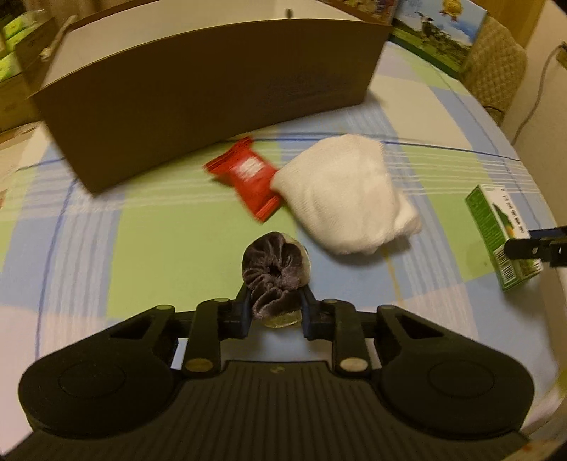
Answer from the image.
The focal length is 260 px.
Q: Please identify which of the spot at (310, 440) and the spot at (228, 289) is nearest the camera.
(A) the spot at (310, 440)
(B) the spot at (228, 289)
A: (A) the spot at (310, 440)
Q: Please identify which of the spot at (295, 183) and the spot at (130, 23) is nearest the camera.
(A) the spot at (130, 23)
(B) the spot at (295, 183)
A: (B) the spot at (295, 183)
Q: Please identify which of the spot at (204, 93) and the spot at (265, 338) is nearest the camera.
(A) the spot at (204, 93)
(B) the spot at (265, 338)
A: (B) the spot at (265, 338)
